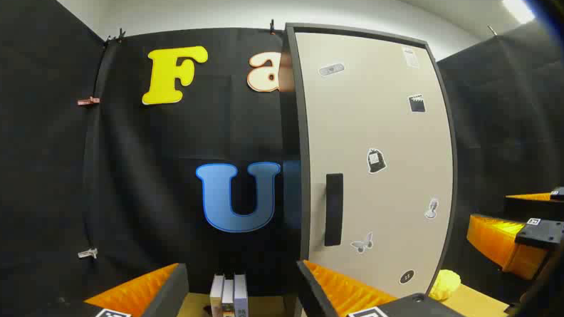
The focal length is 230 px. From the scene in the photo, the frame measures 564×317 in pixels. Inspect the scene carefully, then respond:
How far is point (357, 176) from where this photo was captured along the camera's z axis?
424 millimetres

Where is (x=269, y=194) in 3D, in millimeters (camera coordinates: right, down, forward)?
(-46, 160, 874)

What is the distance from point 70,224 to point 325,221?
0.880 metres

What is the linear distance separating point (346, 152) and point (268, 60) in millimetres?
746

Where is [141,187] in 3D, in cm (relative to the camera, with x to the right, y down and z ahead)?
(-54.6, 13.4, 76.4)

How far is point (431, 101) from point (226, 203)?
30.94 inches

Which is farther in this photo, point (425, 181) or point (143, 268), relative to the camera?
point (143, 268)

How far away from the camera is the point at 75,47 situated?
51.8cm

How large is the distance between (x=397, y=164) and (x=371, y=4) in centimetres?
144.6

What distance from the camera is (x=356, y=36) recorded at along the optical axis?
0.467 m

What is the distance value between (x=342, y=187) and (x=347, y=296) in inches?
11.73

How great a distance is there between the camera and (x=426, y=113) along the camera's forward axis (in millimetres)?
459

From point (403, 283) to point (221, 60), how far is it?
113.6cm

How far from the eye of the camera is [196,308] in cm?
66.6

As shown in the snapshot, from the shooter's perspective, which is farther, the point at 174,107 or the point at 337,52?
the point at 174,107

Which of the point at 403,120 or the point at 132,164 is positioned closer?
the point at 403,120

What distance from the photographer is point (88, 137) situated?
684mm

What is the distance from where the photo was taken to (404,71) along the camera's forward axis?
465 millimetres

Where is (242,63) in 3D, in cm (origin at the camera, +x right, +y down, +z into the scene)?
(-16.2, -48.7, 93.0)

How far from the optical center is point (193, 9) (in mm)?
901

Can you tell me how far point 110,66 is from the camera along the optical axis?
747 mm
